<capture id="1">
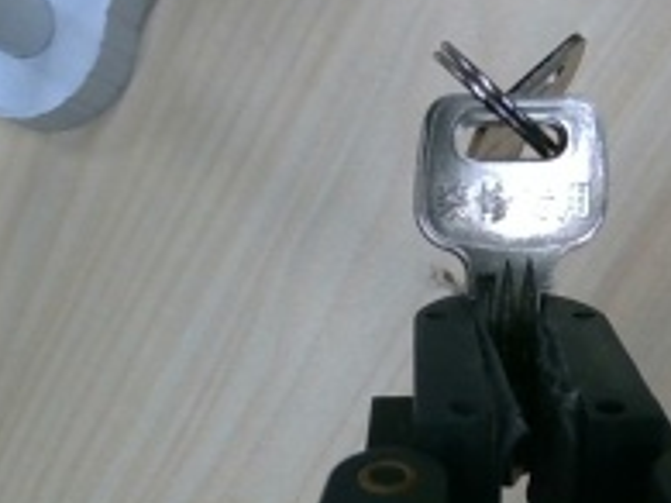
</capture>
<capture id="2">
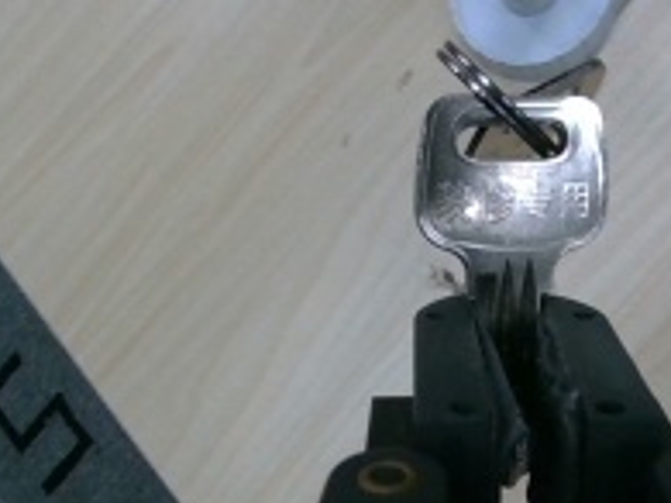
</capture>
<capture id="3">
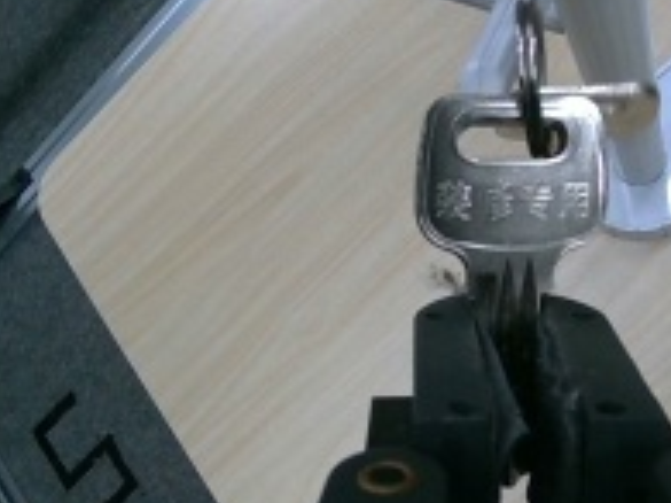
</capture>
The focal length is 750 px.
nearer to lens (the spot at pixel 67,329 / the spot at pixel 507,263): The spot at pixel 507,263.
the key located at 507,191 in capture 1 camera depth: 11.3 centimeters.
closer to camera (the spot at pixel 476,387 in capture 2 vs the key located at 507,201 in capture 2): The spot at pixel 476,387 in capture 2.
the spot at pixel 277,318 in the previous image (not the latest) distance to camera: 30.9 centimeters.
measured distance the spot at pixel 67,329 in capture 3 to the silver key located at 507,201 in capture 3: 122.3 centimeters.
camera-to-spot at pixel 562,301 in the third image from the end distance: 11.8 centimeters.
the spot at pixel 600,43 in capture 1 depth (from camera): 20.2 centimeters.
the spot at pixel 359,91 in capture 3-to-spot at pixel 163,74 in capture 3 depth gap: 5.5 centimeters.
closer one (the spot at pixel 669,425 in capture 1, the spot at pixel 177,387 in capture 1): The spot at pixel 669,425 in capture 1.
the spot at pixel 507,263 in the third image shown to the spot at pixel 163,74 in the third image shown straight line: 34.1 centimeters.
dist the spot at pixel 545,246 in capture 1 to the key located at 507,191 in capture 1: 1.0 centimeters.
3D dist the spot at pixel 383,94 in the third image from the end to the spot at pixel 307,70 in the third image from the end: 2.5 centimeters.
